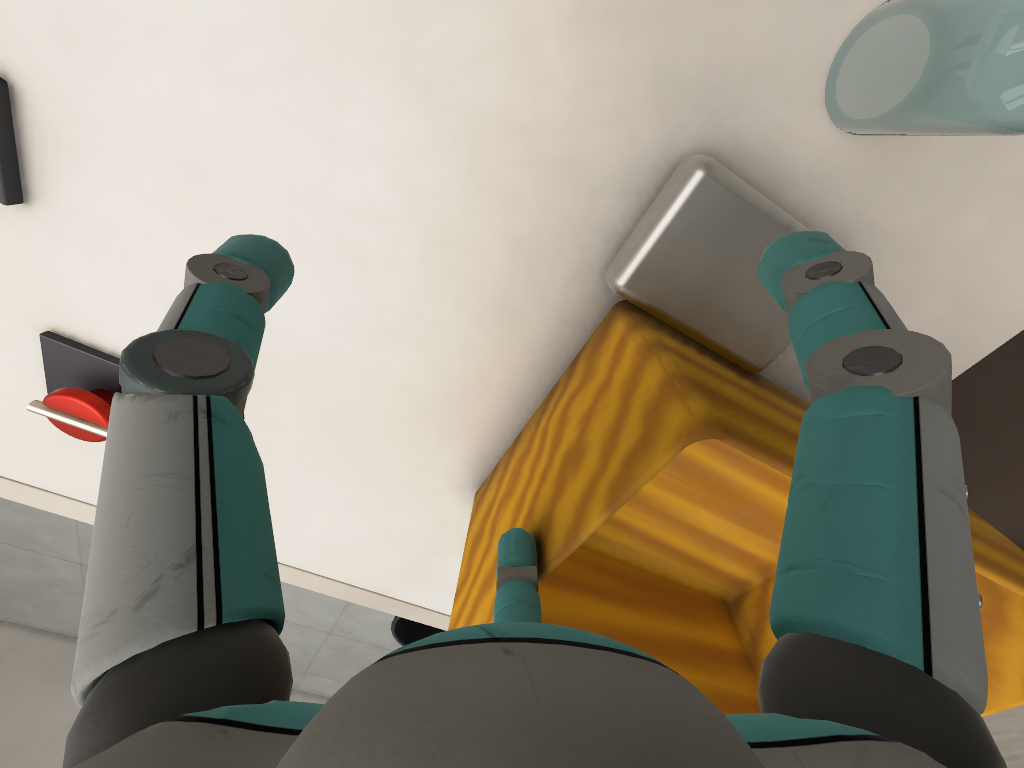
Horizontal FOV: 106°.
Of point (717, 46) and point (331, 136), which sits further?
point (331, 136)

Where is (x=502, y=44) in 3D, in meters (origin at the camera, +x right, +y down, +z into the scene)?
(-0.005, -0.184, 0.211)

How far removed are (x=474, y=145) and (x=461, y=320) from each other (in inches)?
4.57

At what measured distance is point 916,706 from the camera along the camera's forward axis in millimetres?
43

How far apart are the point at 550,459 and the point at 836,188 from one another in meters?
0.247

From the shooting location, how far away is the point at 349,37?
0.695ft

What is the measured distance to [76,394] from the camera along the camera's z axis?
0.311 meters

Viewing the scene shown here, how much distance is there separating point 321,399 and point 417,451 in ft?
0.321

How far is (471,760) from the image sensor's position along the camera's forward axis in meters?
0.022

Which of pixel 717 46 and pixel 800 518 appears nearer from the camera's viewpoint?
pixel 800 518

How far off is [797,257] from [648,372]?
8.7 cm

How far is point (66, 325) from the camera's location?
1.030 ft

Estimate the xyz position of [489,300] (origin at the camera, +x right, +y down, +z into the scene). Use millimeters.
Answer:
(-17, -62, 290)

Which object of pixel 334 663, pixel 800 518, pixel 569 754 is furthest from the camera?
pixel 334 663

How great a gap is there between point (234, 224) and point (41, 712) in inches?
134.29

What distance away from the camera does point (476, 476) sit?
390 millimetres

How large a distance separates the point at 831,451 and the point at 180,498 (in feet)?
0.356

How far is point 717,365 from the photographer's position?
0.247 metres

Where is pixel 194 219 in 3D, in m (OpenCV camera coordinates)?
(-0.217, -0.113, 0.266)

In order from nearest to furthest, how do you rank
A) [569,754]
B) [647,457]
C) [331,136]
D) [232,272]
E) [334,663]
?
[569,754] < [232,272] < [647,457] < [331,136] < [334,663]

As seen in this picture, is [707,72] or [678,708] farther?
[707,72]

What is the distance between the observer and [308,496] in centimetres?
41.5

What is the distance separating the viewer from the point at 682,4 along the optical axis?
7.88 inches
